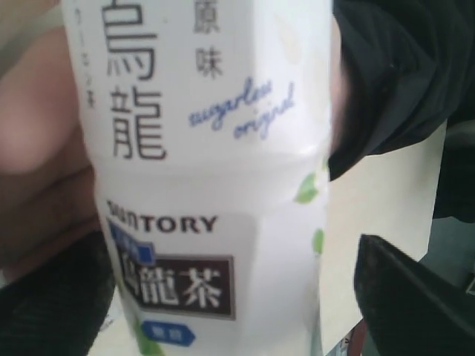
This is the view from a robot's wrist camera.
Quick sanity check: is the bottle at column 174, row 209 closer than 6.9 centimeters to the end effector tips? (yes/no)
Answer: yes
